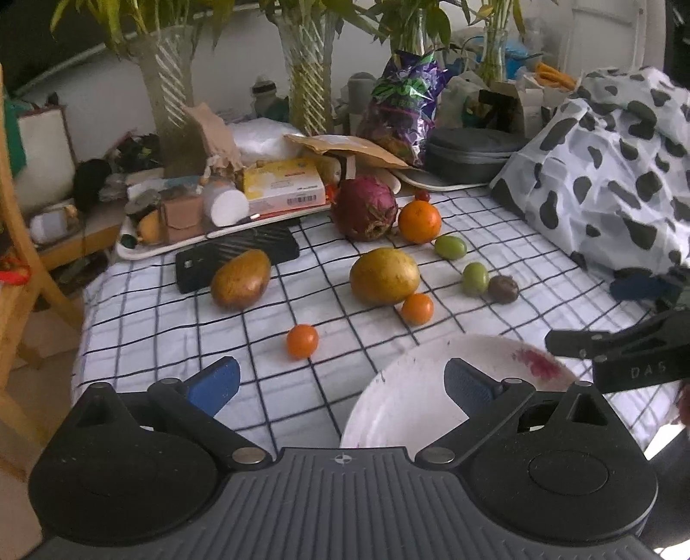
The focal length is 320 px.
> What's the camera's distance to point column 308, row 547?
Approx. 4cm
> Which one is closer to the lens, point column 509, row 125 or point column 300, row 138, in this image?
Point column 300, row 138
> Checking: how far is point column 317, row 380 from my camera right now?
Approx. 25cm
